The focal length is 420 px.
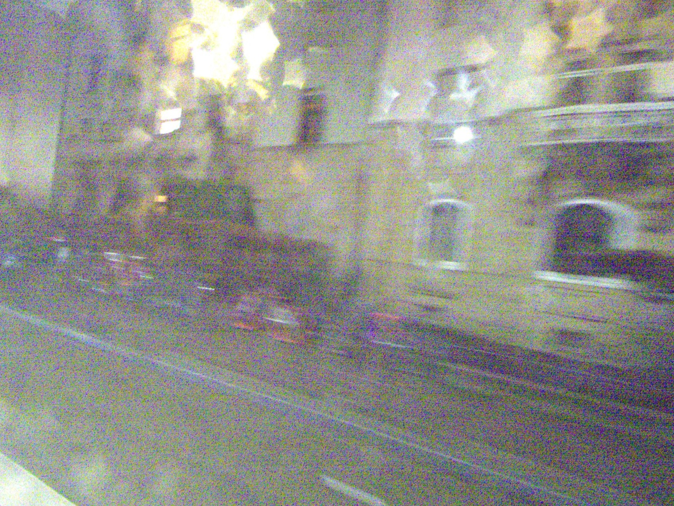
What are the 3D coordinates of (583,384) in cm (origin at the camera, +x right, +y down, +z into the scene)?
(338, 174, 581)

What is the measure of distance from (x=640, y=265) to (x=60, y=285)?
12149 millimetres

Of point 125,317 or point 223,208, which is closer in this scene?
point 125,317

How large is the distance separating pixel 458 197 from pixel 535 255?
2.73m

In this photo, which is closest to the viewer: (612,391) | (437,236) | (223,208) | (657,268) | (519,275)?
(612,391)

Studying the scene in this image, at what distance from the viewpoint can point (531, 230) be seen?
35.1 ft

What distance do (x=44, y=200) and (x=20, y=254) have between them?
1925cm

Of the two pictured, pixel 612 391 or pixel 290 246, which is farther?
pixel 290 246

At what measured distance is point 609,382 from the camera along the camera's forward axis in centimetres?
615

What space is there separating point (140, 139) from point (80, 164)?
13.8 feet

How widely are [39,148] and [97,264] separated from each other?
23.8 meters

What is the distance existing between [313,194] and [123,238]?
6491 mm

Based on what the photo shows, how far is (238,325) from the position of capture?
24.7 feet

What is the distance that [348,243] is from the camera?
1357cm

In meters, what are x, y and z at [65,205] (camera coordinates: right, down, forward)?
(-12.70, -2.11, 18.98)

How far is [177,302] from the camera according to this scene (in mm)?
8563

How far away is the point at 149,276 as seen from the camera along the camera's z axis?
9.20 metres

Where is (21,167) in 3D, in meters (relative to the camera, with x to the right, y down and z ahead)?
(-21.16, -5.49, 27.19)

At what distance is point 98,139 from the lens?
2160cm

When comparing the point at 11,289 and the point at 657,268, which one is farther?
the point at 11,289

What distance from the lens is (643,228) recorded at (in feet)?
31.4

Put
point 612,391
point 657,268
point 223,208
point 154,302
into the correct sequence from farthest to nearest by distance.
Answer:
1. point 223,208
2. point 154,302
3. point 657,268
4. point 612,391

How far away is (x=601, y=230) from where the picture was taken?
1470cm
